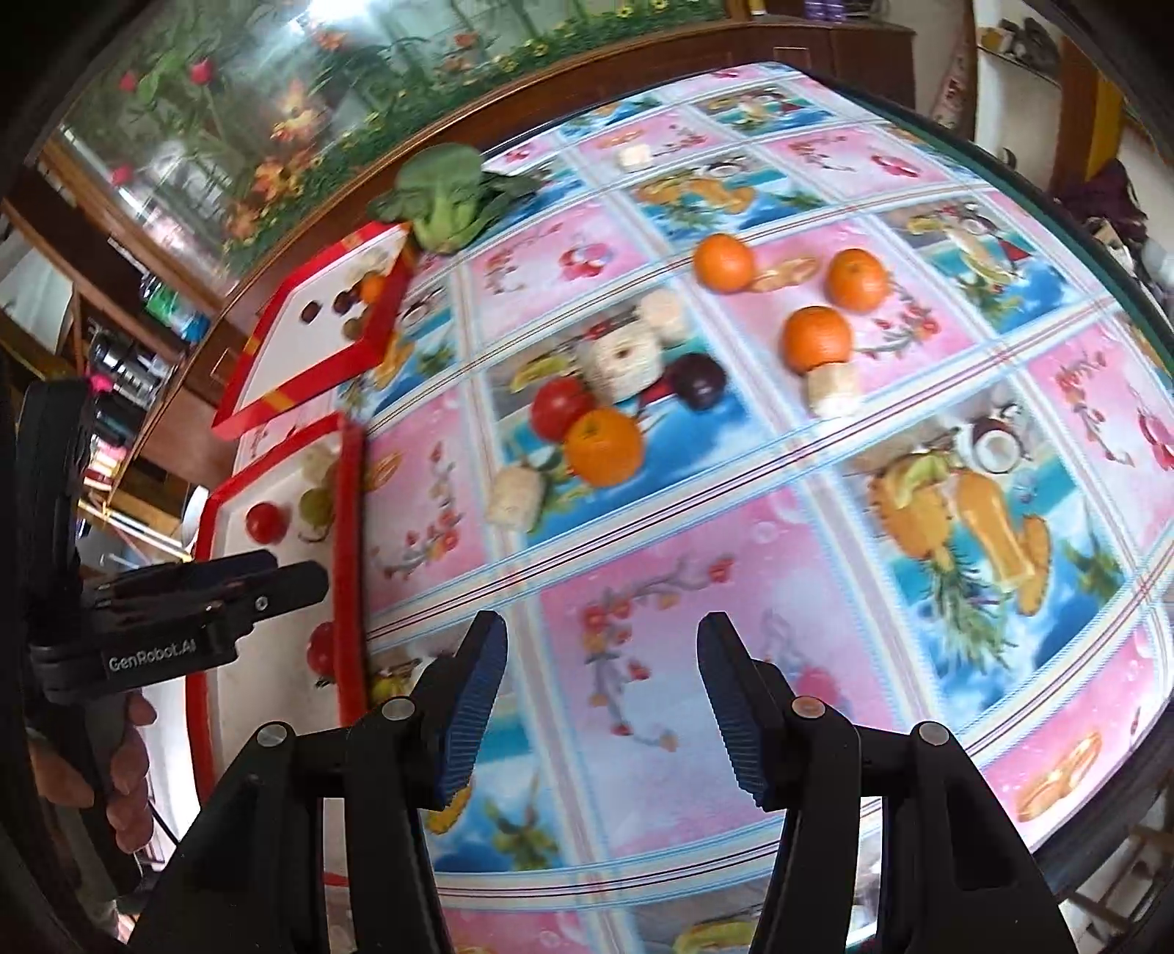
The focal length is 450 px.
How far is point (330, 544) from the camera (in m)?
0.26
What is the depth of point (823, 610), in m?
0.16
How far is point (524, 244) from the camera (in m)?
0.33
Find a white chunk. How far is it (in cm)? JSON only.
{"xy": [833, 385], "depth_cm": 17.0}
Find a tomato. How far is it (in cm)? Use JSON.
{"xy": [564, 398], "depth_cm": 21.0}
